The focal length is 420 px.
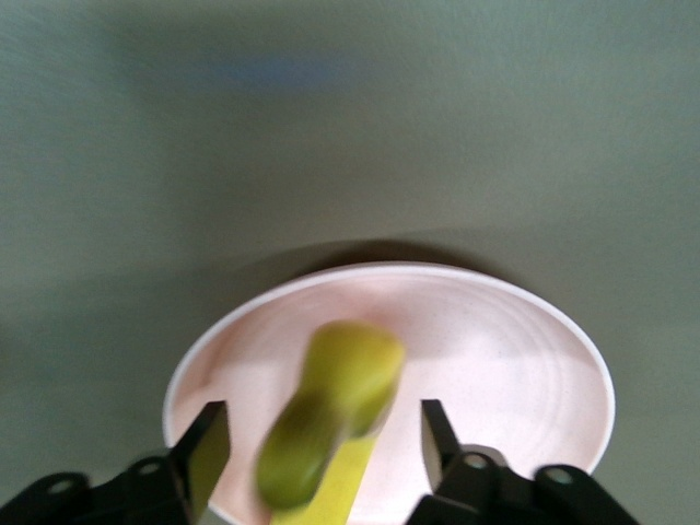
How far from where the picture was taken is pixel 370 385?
0.507 feet

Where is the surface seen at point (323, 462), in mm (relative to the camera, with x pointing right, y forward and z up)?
(-9, 133, -63)

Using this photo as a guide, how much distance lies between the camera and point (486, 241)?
0.161 metres

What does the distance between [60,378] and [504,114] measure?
8.88 inches

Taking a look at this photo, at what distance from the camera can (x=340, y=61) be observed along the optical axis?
13.0 centimetres

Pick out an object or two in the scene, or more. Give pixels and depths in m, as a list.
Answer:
- banana (334, 405): 0.146 m
- pink plate (514, 373): 0.178 m

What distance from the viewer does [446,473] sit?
0.108 meters

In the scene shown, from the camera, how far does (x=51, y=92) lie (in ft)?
0.445

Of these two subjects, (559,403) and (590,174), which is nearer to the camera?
(590,174)

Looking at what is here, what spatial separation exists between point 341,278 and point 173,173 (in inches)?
2.78

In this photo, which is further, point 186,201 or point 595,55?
point 186,201

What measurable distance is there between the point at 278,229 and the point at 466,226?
7.0 centimetres

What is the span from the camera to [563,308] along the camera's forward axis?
17.7cm

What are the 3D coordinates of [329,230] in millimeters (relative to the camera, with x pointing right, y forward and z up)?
(-9, 159, 13)

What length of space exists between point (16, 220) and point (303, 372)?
12.3cm

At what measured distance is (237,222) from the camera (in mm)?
158

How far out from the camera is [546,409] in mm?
186

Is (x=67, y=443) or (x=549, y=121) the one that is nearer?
(x=549, y=121)
